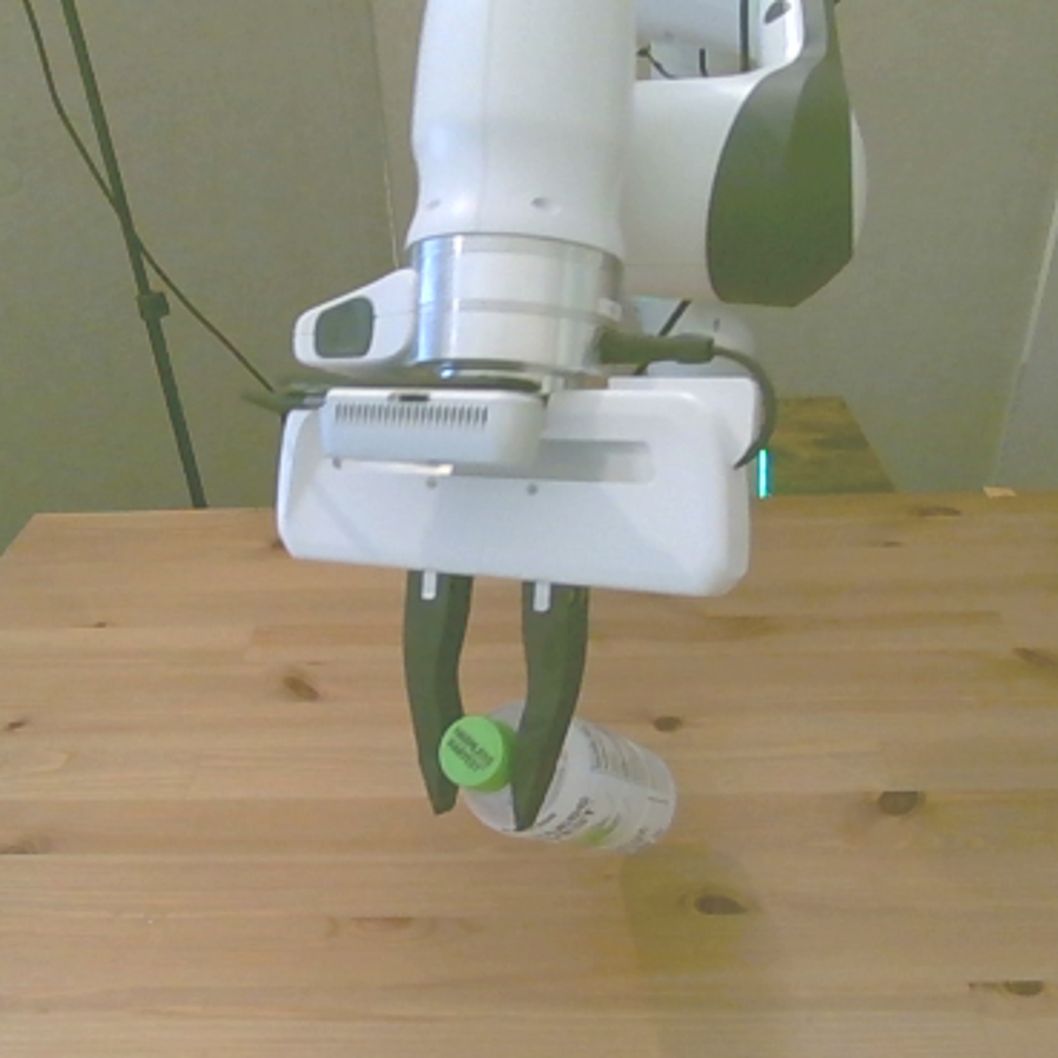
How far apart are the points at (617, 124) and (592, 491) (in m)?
0.137
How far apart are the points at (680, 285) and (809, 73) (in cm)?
10.1
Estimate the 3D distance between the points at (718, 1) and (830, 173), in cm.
19.0
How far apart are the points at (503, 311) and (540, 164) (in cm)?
5.4
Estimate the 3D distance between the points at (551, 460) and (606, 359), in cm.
4.3
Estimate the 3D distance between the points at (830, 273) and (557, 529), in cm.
18.0
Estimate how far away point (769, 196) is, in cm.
45.4
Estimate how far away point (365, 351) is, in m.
0.437
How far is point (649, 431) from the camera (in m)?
0.406
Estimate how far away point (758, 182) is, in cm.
45.4
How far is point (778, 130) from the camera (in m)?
0.452
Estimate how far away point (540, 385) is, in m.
0.425
